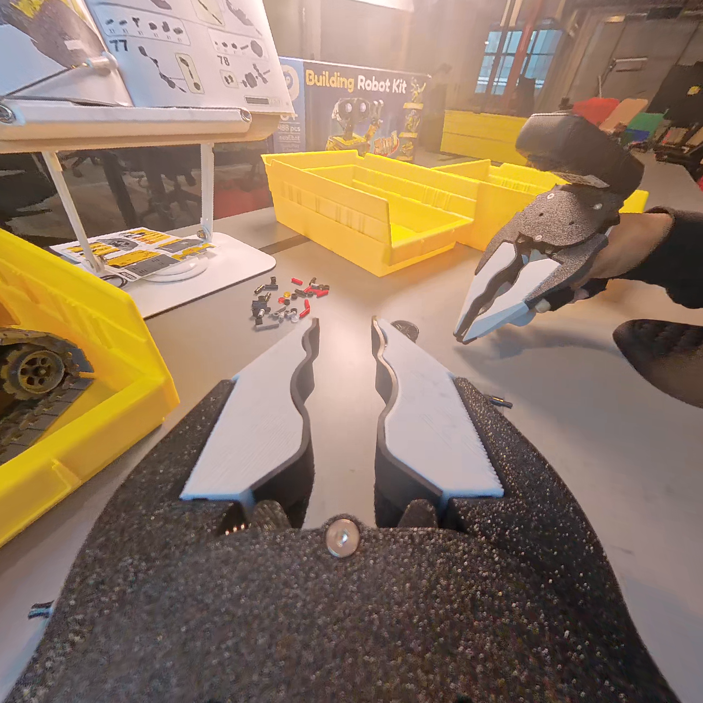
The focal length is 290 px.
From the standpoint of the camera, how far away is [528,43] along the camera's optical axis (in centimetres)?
391.1

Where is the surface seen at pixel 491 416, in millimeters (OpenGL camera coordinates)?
(39, -18, -82)

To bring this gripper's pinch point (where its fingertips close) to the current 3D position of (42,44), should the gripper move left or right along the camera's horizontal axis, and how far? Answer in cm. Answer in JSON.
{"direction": "left", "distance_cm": 21.4}

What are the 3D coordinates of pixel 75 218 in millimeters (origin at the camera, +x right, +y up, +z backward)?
(-270, 130, -289)

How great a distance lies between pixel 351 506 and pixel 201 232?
1.352 ft

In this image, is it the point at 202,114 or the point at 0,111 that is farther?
the point at 202,114

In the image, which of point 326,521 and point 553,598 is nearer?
point 553,598

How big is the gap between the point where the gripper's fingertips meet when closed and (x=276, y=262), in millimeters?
315

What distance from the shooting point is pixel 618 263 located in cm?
26.8

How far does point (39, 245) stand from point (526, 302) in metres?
2.189

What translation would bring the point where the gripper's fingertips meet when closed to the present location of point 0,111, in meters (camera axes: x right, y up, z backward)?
(-0.232, 0.144, -0.043)

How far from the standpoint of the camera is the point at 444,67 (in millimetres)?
618

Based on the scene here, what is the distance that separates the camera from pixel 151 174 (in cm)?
164.6

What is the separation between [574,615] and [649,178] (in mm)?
1279

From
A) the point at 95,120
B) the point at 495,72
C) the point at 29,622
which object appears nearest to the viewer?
the point at 29,622

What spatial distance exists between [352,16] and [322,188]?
37.1 cm

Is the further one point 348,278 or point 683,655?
point 348,278

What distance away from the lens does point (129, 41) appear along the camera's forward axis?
0.793ft

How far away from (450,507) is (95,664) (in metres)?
0.060

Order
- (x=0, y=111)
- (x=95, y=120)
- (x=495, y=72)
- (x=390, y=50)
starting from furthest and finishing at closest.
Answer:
1. (x=495, y=72)
2. (x=390, y=50)
3. (x=95, y=120)
4. (x=0, y=111)

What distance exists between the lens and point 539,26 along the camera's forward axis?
4.279 metres

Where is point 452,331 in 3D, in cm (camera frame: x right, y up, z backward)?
(11.2, 2.2, -32.9)

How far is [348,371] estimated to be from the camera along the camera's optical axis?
0.888 ft

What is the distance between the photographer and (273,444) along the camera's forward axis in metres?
0.074

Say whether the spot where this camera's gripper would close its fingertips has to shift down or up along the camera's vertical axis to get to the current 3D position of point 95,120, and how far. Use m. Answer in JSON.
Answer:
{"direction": "up", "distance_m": 0.161}

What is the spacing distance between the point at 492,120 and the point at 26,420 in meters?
1.112

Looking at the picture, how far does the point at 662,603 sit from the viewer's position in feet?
0.518
